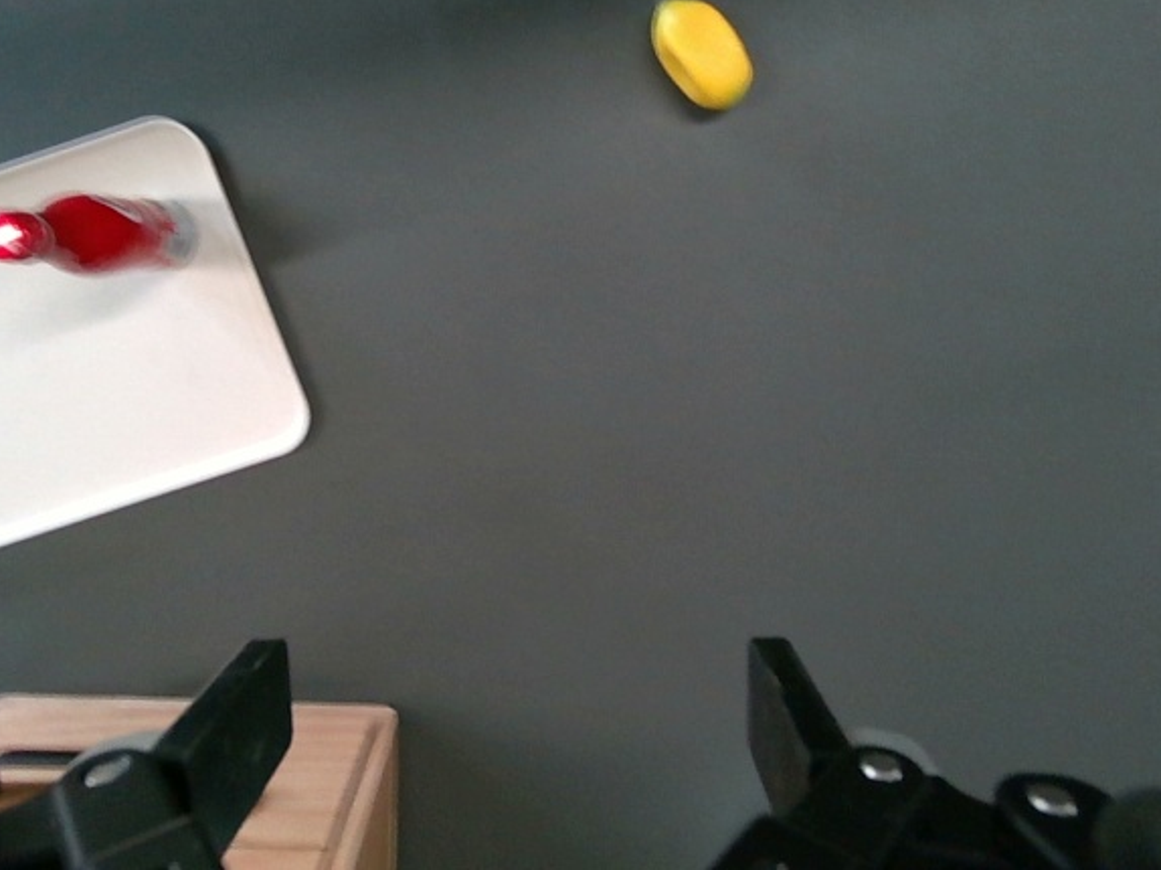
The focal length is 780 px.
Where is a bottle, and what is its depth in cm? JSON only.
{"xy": [85, 233], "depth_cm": 44.2}
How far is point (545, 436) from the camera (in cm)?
62.5
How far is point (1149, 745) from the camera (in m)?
0.717
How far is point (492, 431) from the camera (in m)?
0.622
